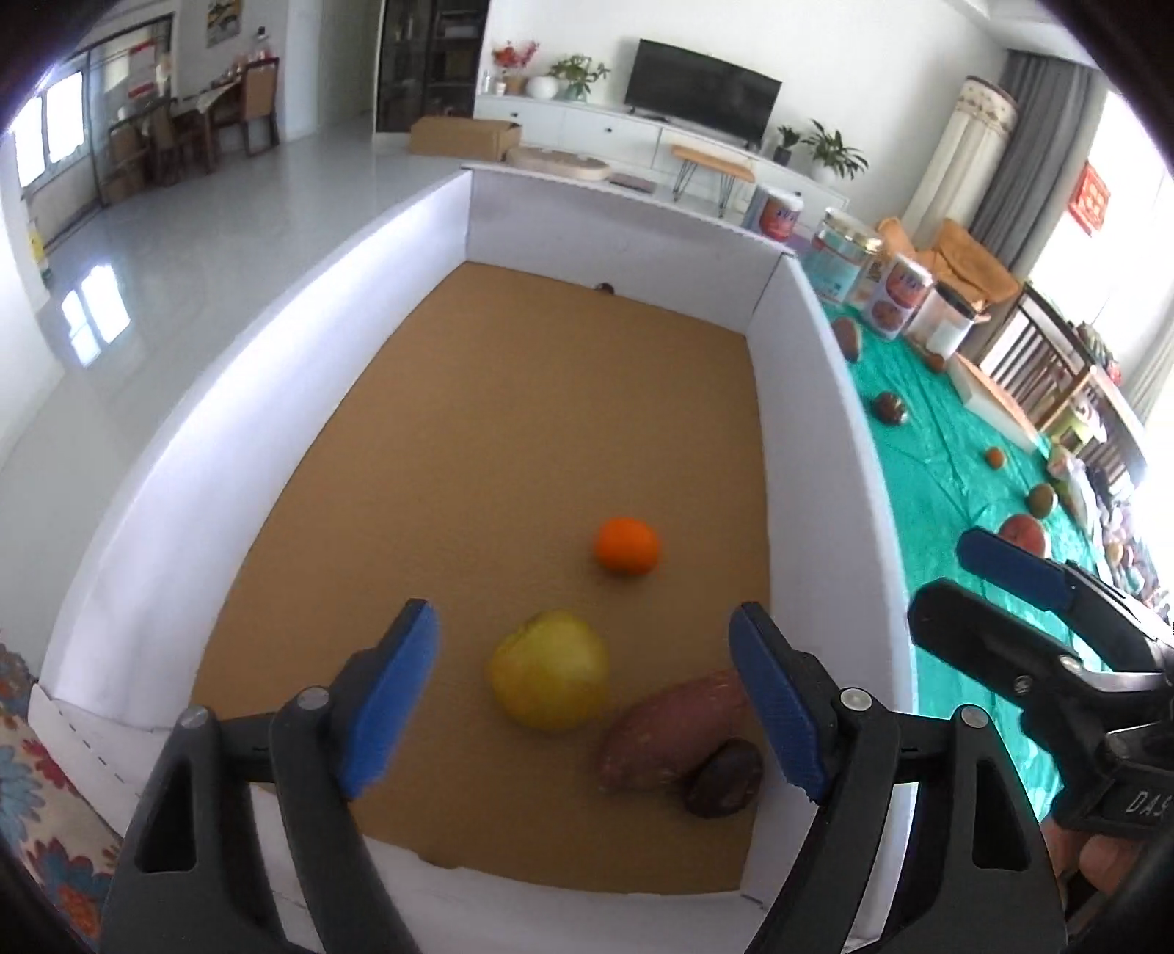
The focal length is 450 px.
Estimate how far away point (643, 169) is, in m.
2.23
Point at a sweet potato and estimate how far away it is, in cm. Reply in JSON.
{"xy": [672, 731], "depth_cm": 16.2}
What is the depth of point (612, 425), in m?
0.29
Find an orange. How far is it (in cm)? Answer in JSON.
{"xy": [626, 544], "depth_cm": 22.6}
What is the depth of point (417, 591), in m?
0.21
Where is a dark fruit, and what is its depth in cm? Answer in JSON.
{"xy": [723, 778], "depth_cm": 15.6}
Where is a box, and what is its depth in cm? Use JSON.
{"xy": [822, 382], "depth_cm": 23.5}
